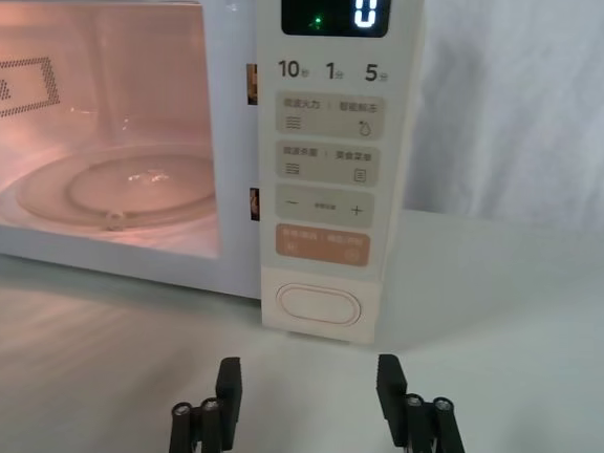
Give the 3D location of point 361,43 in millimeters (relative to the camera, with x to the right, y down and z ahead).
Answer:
(29, -89, 202)

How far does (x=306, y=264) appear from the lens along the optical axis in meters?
0.266

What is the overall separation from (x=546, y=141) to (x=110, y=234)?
522 millimetres

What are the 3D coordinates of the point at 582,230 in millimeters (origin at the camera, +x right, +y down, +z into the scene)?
(381, 5, 567)

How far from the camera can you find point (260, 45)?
0.213m

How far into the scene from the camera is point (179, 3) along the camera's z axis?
213mm

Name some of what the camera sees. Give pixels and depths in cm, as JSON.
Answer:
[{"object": "button", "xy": [319, 305], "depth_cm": 27.8}]

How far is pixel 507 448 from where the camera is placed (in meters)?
0.236

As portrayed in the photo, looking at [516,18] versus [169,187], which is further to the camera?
[516,18]

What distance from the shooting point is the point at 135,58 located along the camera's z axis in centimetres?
53.3

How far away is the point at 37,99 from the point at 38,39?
0.071 meters

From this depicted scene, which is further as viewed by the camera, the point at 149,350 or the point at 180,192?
the point at 180,192

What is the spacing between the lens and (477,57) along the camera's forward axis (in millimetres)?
513

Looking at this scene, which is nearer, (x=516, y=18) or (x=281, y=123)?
(x=281, y=123)

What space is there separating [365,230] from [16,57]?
1.572ft

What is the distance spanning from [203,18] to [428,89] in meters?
0.399

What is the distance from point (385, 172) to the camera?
0.228 m

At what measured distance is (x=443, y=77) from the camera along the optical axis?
532 mm
